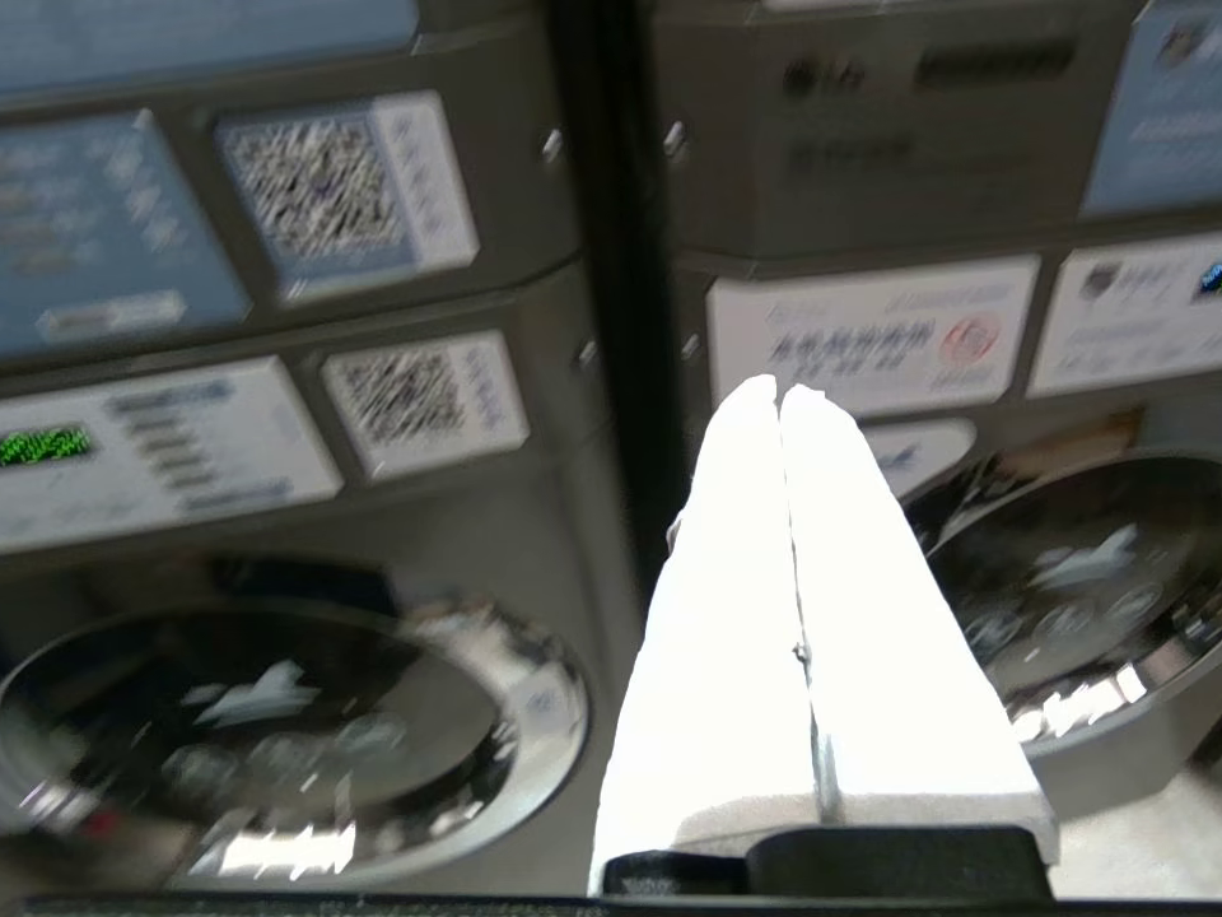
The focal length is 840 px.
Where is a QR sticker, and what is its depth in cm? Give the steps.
Pixel: (427, 396)
Edge pixels: (345, 420), (514, 381)
Size in pixels = √((514 - 345)² + (420 - 381)²) = 173 px
Physical size ≈ 10.2 cm
Depth = focal length · physical size / size in pixels = 840 · 10.2 / 173 = 49.5 cm
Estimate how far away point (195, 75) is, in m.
0.352
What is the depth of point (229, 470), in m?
0.496
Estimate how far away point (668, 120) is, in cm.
42.6
